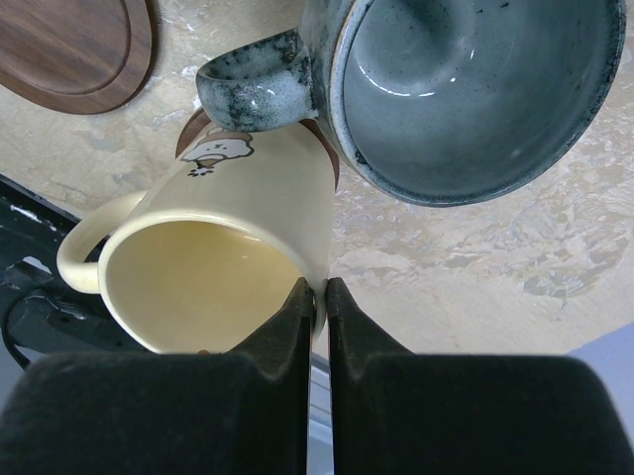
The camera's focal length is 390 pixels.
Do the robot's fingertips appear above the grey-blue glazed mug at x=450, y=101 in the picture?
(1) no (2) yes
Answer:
1
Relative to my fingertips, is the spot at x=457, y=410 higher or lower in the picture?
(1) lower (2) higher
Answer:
1
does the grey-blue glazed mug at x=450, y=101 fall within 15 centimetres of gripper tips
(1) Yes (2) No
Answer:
1
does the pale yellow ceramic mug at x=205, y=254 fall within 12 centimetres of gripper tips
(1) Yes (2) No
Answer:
1
